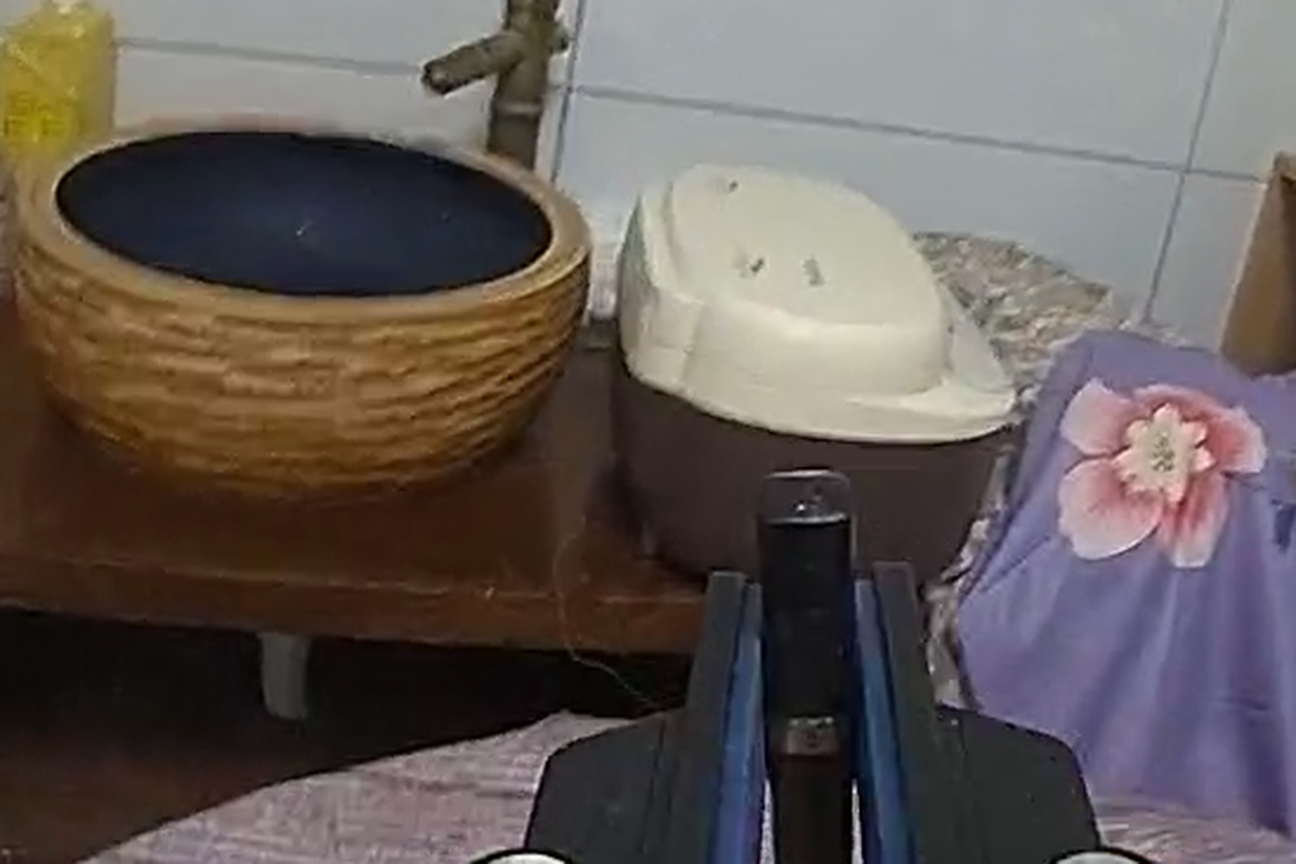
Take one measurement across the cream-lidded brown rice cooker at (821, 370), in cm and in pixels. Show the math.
Real span ~ 23.1 cm
Endpoints: (622, 368), (1004, 372)
Apparent span = sqrt((1004 - 622)**2 + (372 - 368)**2) = 382 px
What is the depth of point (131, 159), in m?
0.945
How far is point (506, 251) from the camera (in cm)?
99.7
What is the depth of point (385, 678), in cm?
104.9
